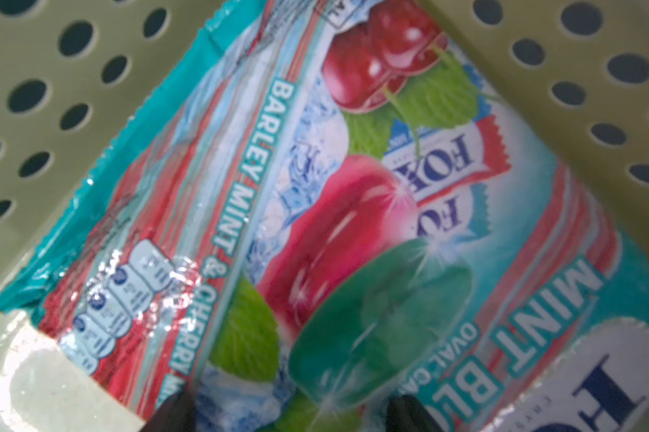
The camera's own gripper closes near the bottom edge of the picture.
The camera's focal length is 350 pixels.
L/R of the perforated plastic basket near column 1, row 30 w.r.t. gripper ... left
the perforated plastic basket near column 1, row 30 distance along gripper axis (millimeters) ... 5
